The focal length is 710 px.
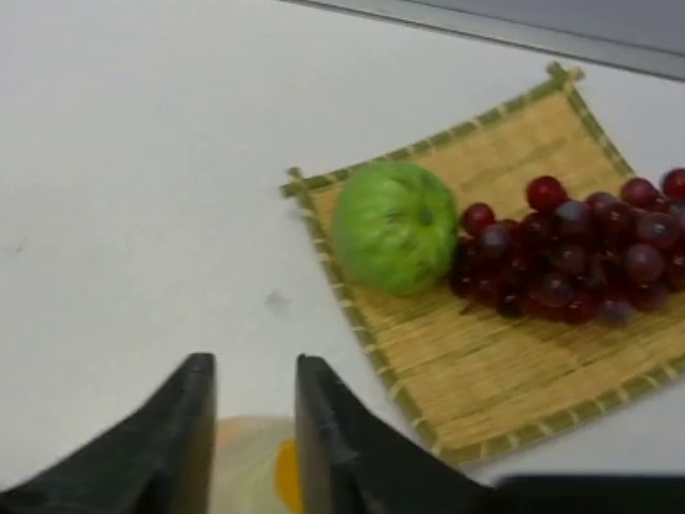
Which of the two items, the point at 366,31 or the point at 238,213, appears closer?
the point at 238,213

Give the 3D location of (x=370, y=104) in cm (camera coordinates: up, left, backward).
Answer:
(11.2, -1.9, -52.7)

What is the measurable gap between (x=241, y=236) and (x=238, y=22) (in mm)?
208

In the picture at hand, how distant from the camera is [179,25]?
58.0 cm

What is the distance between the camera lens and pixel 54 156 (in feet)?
1.699

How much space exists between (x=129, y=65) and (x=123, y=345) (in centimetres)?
24.9

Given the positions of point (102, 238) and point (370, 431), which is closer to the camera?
point (370, 431)

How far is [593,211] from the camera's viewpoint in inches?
15.82

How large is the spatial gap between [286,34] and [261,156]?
12.3 cm

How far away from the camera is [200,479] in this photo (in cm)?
10.9

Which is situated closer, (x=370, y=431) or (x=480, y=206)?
(x=370, y=431)

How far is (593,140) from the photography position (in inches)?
19.19

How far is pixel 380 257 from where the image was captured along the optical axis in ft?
1.327

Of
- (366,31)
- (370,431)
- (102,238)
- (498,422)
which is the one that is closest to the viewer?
(370,431)

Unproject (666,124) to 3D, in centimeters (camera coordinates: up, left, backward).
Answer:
(9.0, -21.8, -50.7)

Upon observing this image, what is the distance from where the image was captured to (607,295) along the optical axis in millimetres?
399

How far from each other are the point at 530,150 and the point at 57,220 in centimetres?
33.3

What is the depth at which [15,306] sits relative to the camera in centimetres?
45.6

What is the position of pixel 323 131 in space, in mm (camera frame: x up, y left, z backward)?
(91, 15, -516)

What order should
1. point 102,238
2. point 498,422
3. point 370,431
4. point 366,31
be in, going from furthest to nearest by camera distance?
point 366,31 → point 102,238 → point 498,422 → point 370,431

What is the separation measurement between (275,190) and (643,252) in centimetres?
23.4

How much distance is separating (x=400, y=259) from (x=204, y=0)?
328 mm

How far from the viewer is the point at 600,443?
403 millimetres
